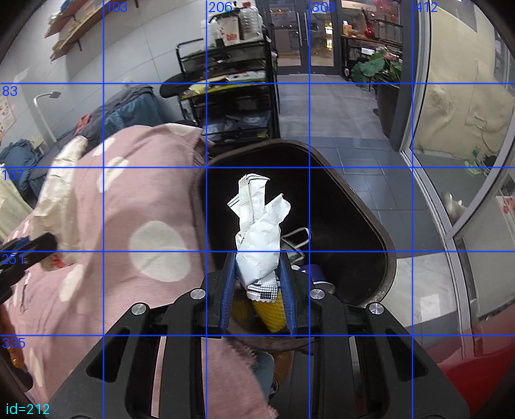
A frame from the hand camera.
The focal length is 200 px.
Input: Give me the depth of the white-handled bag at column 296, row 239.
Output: roughly 457 millimeters
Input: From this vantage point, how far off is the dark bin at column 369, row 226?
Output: roughly 215 millimeters
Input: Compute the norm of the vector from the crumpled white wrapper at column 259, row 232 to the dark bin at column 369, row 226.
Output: roughly 168 millimeters
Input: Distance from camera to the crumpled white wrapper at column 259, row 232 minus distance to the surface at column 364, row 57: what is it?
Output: roughly -2273 millimeters
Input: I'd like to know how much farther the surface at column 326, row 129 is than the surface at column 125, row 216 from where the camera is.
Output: roughly 1593 millimeters
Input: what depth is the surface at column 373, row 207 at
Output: roughly 969 millimeters
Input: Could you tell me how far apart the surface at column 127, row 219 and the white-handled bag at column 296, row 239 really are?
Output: roughly 365 millimeters
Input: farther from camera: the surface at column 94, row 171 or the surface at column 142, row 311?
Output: the surface at column 94, row 171
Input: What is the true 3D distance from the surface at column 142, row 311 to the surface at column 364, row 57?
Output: roughly 4096 millimeters
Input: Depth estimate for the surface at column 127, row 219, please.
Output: roughly 184 millimeters
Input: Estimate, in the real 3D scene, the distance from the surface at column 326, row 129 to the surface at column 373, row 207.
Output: roughly 1125 millimeters
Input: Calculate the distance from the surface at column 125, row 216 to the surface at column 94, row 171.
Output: roughly 208 millimeters
